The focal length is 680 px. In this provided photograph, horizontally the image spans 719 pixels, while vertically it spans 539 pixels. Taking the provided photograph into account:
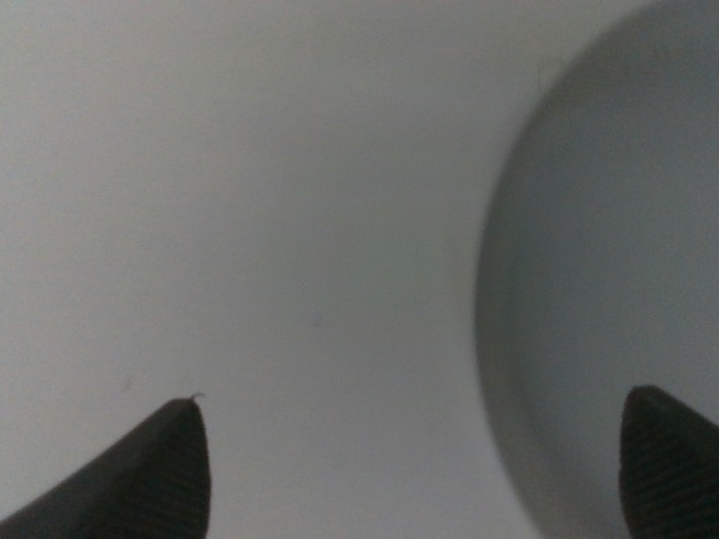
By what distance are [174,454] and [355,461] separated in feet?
0.321

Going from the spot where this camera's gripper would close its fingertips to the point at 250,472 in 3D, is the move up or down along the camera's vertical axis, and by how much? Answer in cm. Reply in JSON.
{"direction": "down", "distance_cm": 2.6}

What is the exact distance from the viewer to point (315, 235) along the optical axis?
0.641 feet

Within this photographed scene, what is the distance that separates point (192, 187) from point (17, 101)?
52 mm

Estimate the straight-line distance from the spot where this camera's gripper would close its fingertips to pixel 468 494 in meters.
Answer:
0.087

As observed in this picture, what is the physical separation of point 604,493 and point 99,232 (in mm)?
162

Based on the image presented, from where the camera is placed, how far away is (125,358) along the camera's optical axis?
190mm

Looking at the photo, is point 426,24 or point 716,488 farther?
point 426,24

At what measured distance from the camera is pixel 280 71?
0.197 metres

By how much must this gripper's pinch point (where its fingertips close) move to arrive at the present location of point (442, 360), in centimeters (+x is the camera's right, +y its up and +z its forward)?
(1.5, 0.5, 7.8)

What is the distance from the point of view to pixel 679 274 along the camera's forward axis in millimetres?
202

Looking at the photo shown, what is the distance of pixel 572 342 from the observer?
0.198 m

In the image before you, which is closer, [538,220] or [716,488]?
[716,488]

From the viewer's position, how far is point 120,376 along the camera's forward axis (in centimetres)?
19.0

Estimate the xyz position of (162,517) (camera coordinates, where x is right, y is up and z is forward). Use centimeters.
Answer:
(-2.8, -3.6, 10.0)

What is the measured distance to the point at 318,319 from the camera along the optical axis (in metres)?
0.195

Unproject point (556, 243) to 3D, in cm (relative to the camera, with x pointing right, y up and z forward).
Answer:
(5.8, 0.8, 19.9)

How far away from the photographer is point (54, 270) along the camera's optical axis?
0.621 feet

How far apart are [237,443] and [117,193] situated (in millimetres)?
77

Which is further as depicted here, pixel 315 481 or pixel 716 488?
pixel 315 481

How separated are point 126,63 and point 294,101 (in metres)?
0.047

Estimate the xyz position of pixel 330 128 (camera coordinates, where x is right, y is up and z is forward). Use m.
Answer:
(-0.008, 0.041, 0.197)

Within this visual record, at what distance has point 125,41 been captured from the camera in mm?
193

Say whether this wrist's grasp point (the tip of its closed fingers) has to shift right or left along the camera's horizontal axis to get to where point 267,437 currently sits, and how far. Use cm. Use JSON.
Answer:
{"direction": "left", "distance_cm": 3.5}

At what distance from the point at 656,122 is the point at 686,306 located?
56mm
